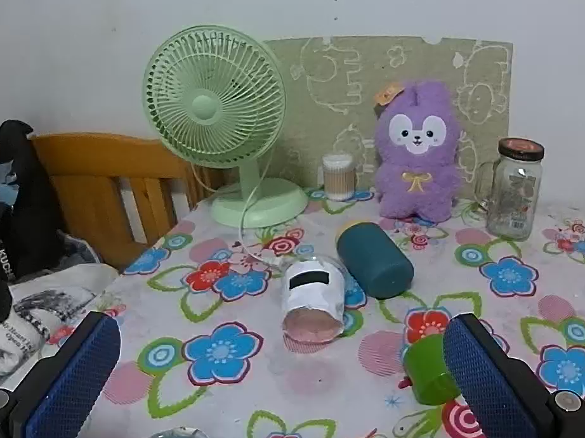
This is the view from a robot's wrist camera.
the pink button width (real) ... pink button not visible
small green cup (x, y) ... (430,371)
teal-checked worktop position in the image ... not in view
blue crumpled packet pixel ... not in frame
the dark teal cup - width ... 6.2 centimeters
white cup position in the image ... (313,295)
